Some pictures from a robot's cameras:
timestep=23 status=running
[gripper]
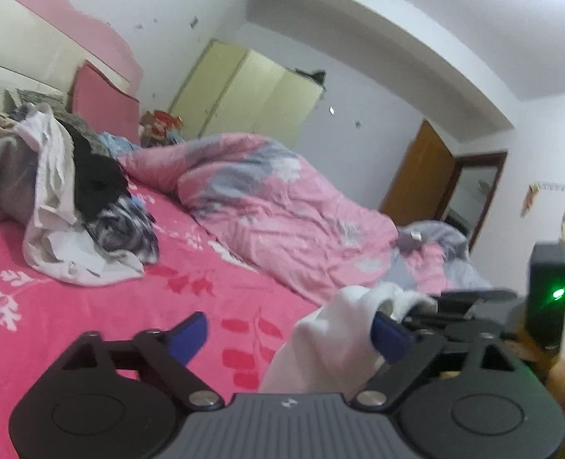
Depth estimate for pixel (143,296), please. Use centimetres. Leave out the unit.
33.5

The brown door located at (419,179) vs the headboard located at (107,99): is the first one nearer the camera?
nope

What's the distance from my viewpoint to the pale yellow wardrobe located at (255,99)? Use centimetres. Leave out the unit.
210.5

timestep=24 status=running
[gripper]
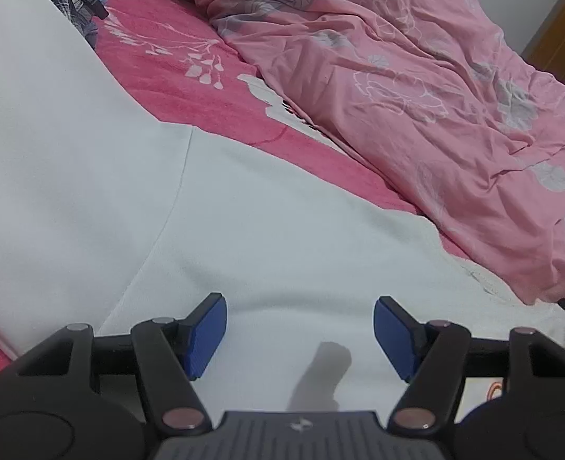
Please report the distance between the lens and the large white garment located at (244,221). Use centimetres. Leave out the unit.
20.0

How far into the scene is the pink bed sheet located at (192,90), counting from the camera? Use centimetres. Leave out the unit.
30.9

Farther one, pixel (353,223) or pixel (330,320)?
pixel (353,223)

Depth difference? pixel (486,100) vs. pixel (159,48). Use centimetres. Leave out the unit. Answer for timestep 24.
21.3

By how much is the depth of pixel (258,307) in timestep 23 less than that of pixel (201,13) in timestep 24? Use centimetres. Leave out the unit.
9.8

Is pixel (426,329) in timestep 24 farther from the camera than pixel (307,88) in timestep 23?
nope

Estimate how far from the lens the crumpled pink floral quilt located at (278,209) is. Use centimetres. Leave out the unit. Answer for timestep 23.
89.6

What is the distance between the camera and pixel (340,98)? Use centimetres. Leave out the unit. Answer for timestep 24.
43.5

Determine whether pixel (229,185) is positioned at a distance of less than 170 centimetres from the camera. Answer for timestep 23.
yep

